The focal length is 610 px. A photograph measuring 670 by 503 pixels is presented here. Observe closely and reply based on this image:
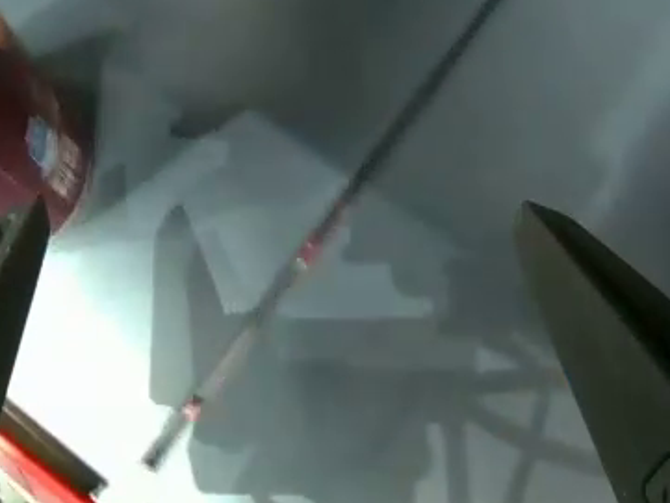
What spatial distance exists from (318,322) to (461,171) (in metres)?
0.07

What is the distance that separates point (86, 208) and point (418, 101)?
118 millimetres

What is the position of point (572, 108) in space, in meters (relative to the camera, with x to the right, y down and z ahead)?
(0.080, -0.049, 0.221)

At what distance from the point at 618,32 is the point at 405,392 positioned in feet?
0.49

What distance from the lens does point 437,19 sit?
221 mm

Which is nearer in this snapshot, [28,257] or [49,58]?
[28,257]

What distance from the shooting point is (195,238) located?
0.19 m

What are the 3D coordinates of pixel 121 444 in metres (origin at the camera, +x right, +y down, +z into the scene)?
(-0.064, 0.058, 0.177)

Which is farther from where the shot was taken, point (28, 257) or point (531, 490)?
point (531, 490)

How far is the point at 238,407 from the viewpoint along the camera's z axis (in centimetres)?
18.3

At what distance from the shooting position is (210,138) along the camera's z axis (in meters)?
0.20

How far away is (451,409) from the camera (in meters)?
0.19

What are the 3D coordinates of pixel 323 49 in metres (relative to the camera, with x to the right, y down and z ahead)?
(-0.004, -0.071, 0.213)

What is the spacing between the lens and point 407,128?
0.692 feet

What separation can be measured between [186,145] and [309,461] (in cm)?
10.8

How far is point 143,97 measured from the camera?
20.0 centimetres

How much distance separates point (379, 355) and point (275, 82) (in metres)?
0.10

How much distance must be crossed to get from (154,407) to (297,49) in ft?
0.43

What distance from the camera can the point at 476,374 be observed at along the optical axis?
0.20 metres

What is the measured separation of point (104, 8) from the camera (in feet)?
0.67

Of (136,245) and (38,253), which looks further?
(136,245)
